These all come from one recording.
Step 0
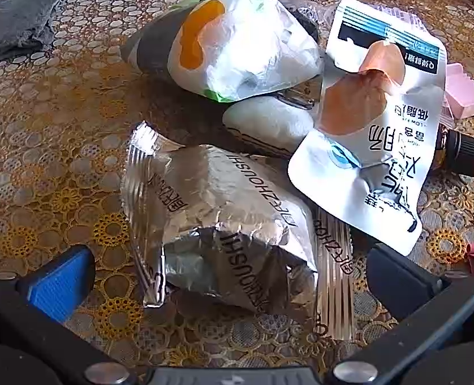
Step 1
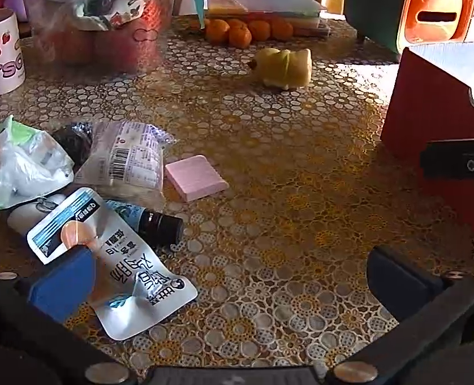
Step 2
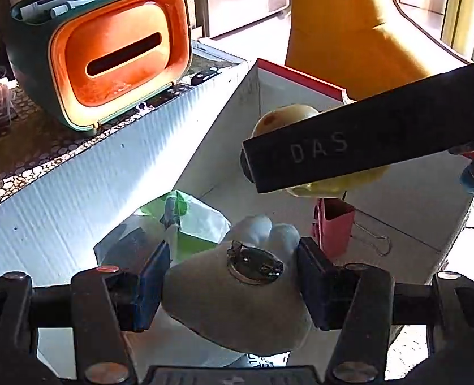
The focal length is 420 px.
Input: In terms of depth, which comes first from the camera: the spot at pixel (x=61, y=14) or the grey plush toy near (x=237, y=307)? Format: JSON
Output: {"answer": "grey plush toy near (x=237, y=307)"}
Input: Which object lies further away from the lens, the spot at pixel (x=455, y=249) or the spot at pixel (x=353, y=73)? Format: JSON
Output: {"answer": "spot at pixel (x=353, y=73)"}
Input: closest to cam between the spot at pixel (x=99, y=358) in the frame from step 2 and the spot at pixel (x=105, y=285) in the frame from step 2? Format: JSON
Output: {"answer": "spot at pixel (x=99, y=358) in the frame from step 2"}
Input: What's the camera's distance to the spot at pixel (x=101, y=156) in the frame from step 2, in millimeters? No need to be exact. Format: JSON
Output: {"answer_mm": 275}
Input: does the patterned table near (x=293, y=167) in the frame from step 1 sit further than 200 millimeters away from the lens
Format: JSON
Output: {"answer": true}
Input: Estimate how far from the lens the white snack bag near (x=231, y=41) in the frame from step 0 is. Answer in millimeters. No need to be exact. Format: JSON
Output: {"answer_mm": 181}
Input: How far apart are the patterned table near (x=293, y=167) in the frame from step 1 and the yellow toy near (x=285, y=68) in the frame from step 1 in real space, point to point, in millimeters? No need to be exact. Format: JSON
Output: {"answer_mm": 150}
